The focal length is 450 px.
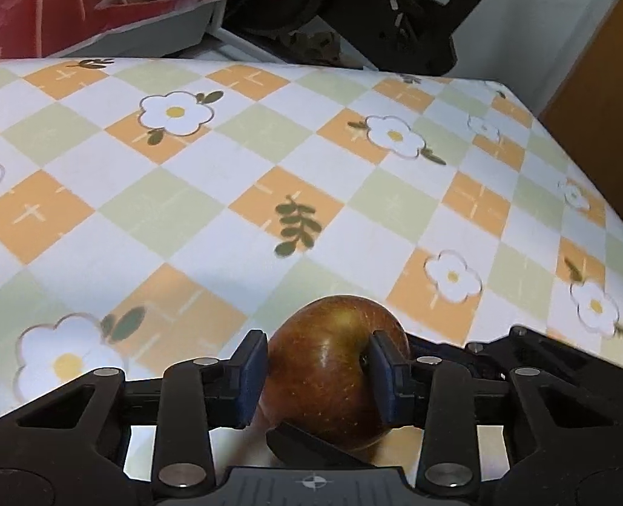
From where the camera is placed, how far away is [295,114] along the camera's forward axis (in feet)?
1.147

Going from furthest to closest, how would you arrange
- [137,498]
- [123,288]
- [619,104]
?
[619,104], [123,288], [137,498]

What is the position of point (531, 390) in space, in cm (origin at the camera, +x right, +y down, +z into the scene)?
(4.7, 3.0, 8.6)

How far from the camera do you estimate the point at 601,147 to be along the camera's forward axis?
683 millimetres

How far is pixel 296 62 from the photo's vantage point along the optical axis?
4.083ft

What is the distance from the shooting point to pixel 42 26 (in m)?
0.670

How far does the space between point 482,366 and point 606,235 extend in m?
0.297

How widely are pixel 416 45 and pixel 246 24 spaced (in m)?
0.523

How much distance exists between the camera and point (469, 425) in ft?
0.247

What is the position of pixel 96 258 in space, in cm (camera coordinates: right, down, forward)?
(-11.5, 0.4, 22.3)

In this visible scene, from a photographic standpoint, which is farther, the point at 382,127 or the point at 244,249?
the point at 382,127

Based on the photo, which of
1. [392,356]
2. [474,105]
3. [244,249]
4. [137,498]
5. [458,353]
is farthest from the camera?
[474,105]

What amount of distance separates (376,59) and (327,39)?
0.201 meters

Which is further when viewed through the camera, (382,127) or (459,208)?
(382,127)

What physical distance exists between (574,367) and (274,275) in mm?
161

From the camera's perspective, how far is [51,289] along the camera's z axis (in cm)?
20.4

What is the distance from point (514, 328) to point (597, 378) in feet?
0.160

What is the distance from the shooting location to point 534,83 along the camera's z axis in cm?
117.8

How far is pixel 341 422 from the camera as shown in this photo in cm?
14.6

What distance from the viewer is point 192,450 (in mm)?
70

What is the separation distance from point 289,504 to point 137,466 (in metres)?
0.137

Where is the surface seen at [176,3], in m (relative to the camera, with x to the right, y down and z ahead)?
(-0.334, -0.609, 0.956)

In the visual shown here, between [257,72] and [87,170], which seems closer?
[87,170]
